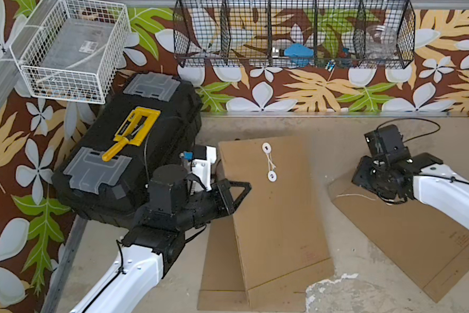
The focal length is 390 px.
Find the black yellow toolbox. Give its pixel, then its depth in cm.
(121, 174), 86.6 cm
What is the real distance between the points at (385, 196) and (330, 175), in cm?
24.5
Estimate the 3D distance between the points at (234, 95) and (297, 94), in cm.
20.0
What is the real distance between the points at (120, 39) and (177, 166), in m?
0.428
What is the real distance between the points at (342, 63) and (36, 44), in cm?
68.0
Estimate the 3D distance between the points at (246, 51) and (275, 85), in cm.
14.0
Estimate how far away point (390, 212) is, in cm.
101.7
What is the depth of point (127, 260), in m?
0.557
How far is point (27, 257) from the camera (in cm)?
84.2
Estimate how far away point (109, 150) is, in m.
0.886
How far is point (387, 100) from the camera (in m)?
1.236
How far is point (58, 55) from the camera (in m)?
0.857
